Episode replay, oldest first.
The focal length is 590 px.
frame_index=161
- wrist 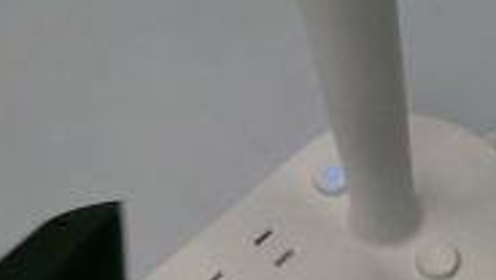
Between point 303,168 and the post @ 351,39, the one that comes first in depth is the post @ 351,39.
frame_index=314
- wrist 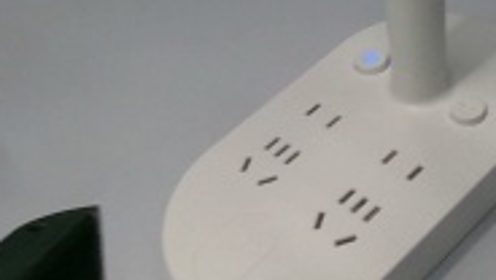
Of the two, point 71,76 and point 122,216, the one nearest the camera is point 122,216.
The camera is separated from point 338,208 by 21.5 centimeters.
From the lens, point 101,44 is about 38.8 centimeters away.
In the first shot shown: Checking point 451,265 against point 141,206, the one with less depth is point 451,265.
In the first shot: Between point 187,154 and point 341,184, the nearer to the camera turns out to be point 341,184.
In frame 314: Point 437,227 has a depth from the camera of 20.2 centimeters.
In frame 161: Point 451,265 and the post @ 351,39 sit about 9.4 centimeters from each other.
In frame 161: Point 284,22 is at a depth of 33.4 centimeters.
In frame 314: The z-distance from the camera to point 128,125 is 32.8 centimeters.
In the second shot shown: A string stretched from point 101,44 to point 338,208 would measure 23.0 centimeters.
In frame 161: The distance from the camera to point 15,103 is 36.0 centimeters.
